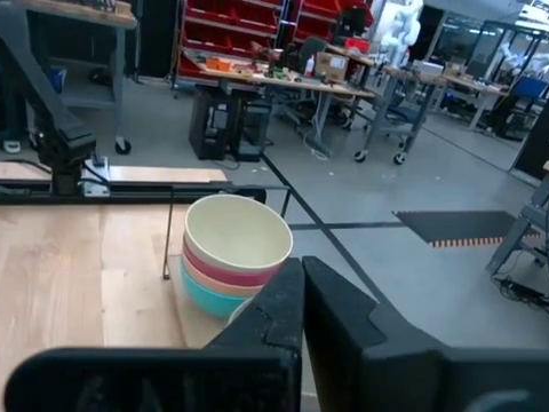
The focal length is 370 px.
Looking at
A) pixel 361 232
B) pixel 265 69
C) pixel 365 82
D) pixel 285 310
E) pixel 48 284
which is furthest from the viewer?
pixel 365 82

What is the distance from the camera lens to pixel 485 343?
6.280 feet

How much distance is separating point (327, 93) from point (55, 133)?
3268mm

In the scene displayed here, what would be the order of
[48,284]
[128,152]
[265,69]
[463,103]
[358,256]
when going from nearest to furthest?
[48,284] < [358,256] < [128,152] < [265,69] < [463,103]

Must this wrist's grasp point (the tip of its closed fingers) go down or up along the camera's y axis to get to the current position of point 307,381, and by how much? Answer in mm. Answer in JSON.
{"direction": "down", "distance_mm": 178}

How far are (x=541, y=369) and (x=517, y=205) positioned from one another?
14.519 feet

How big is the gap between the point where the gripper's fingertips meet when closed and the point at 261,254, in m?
0.438

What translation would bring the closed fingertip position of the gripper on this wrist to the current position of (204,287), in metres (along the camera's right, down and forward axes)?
(-0.096, 0.084, 0.354)

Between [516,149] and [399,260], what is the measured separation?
15.012 ft

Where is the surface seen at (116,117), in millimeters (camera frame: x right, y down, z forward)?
(-1325, -739, 3044)

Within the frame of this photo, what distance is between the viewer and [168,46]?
4265mm

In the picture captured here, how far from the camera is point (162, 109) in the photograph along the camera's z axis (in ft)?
13.029

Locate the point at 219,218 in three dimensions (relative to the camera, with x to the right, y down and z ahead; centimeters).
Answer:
(-8.2, 1.8, 54.0)

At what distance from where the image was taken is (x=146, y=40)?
416.8cm

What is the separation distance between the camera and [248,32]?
4.117 m

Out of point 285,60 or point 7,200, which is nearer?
point 7,200

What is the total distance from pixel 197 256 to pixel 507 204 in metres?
4.054

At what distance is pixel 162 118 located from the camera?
12.228 feet

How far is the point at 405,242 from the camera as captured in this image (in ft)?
8.658

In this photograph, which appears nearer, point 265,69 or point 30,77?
point 30,77

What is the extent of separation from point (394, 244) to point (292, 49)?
204.5 centimetres

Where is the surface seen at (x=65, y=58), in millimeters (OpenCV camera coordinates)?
(-1841, -1294, 3187)

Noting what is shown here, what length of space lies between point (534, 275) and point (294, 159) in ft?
6.773

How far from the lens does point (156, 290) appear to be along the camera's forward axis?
0.599 m

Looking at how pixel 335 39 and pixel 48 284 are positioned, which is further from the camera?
pixel 335 39

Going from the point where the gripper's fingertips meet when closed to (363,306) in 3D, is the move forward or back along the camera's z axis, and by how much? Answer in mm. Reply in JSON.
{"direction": "back", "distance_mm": 36}

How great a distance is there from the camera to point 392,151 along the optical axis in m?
4.369
